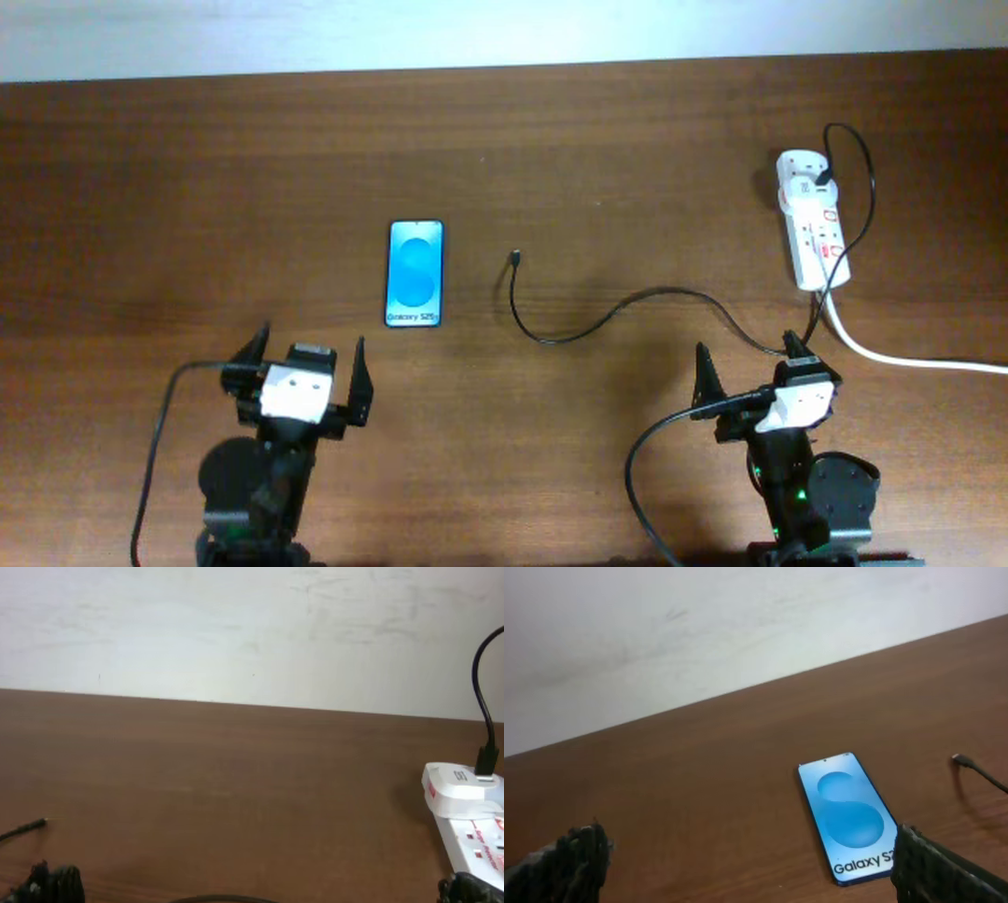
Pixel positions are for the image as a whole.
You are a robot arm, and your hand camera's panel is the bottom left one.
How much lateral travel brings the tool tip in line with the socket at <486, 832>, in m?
right 0.191 m
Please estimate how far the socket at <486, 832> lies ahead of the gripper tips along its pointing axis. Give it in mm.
199 mm
